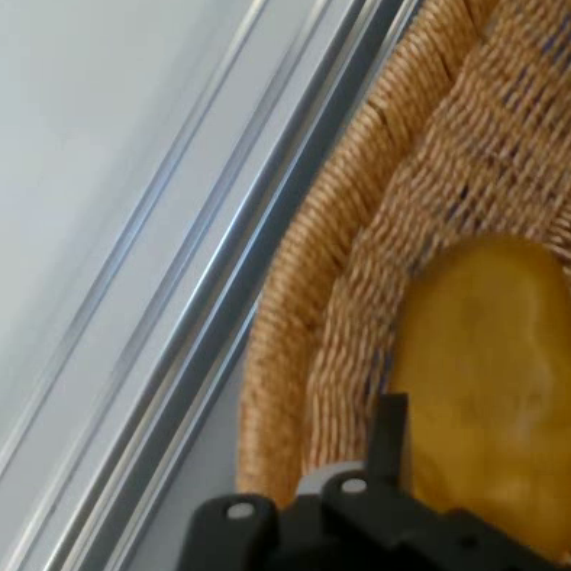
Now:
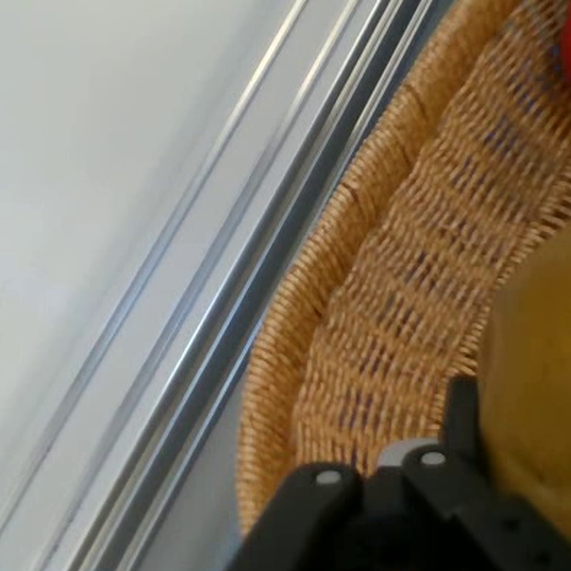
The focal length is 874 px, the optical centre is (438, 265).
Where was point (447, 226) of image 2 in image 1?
[495, 154]
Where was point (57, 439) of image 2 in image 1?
[52, 389]
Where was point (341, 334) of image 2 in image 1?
[366, 286]
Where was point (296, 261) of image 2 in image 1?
[310, 198]
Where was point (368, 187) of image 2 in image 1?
[400, 106]
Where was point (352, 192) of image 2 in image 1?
[380, 112]
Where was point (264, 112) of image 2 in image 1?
[280, 14]
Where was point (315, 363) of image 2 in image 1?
[335, 322]
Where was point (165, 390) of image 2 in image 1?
[171, 337]
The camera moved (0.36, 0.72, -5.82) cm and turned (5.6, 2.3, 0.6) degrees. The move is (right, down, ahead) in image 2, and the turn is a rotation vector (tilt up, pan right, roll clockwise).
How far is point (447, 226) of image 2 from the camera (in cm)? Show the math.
Same point in image 1: (495, 154)
Lens distortion: small
With the camera's turn undone = (495, 154) rotated by (-5.6, -2.3, -0.6) degrees = (459, 240)
Disparity in y = 240 - 226 = 14 px
Pixels from centre = 240 - 265 = -25 px
Depth = (focal length * move down - pixels from centre * move ahead) / disparity = (874 * 0.72 - (-25) * (-5.82)) / 14 = (629.28 - 145.5) / 14 = 483.78 / 14 = 34.6 cm
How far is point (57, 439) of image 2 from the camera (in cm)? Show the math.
Same point in image 1: (52, 389)
Lens distortion: small
With the camera's turn undone = (52, 389) rotated by (-5.6, -2.3, -0.6) degrees = (3, 485)
Disparity in x = 3 - 57 = -54 px
Pixels from centre = 3 - 438 = -435 px
Depth = (focal length * move right - pixels from centre * move ahead) / disparity = (874 * 0.36 - (-435) * (-5.82)) / (-54) = (314.64 - 2531.7) / (-54) = -2217.06 / (-54) = 41.1 cm
